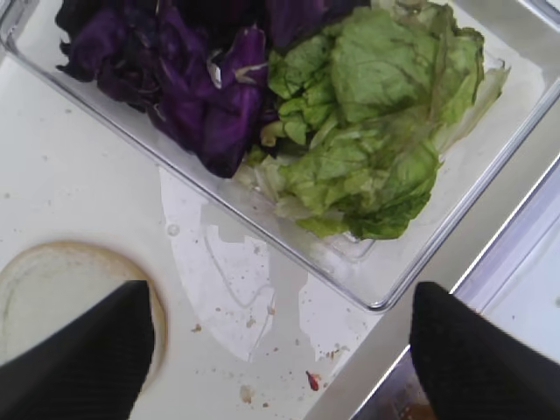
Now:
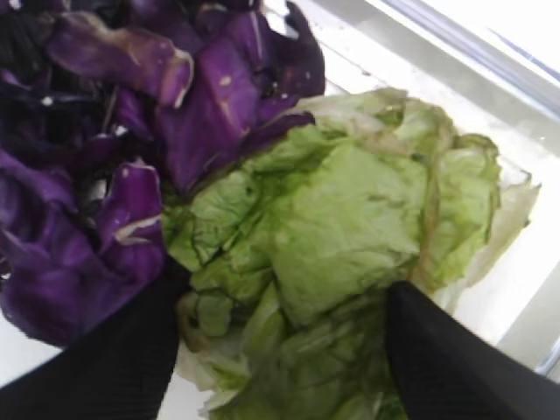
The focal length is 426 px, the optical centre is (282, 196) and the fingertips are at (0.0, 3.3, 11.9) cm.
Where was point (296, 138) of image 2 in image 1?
[357, 13]
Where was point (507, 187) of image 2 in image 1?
[489, 70]
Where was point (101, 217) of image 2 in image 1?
[223, 65]
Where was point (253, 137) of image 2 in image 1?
[330, 13]
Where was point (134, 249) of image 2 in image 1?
[242, 89]
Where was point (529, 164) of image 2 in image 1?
[504, 57]
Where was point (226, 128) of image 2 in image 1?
[312, 4]
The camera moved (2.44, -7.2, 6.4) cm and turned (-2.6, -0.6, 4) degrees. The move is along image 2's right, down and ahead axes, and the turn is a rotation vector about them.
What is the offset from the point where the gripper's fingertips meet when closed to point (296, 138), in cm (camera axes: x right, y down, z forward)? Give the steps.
Same point in image 1: (357, 13)
Lens distortion: small
With the camera's turn undone = (357, 13) rotated by (2.6, 0.6, -4) degrees = (349, -16)
Parallax in y = -16 - 138 = -154 px
Pixels from centre = -16 - 196 = -212 px
Depth = (focal length · move down - pixels from centre · move ahead) / parallax = (426 · (-7.2) - (-212) · 6.4) / (-154) = (-3067.2 - (-1356.8)) / (-154) = -1710.4 / (-154) = 11.1 cm
Right of the camera = (x - centre x) · depth / focal length = (296 - 282) · 11.1 / 426 = 0.4 cm
Down from the camera = (y - centre y) · depth / focal length = (138 - 196) · 11.1 / 426 = -1.5 cm
From the fingertips = (right, down, depth) - fingertips = (0.4, -1.5, 11.1) - (0.0, 3.3, 11.9) = (0.4, -4.8, -0.8) cm
Is that point where the fingertips would close? no
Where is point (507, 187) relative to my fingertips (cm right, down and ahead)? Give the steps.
Same point in image 1: (489, 70)
Lens distortion: small
With the camera's turn undone = (489, 70) rotated by (2.6, 0.6, -4) degrees = (488, 33)
Parallax in y = 33 - 187 = -154 px
Pixels from centre = 33 - 196 = -163 px
Depth = (focal length · move down - pixels from centre · move ahead) / parallax = (426 · (-7.2) - (-163) · 6.4) / (-154) = (-3067.2 - (-1043.2)) / (-154) = -2024 / (-154) = 13.1 cm
Right of the camera = (x - centre x) · depth / focal length = (507 - 282) · 13.1 / 426 = 6.9 cm
Down from the camera = (y - centre y) · depth / focal length = (187 - 196) · 13.1 / 426 = -0.3 cm
From the fingertips = (right, down, depth) - fingertips = (6.9, -0.3, 13.1) - (0.0, 3.3, 11.9) = (6.9, -3.6, 1.2) cm
Is that point where the fingertips would close? no
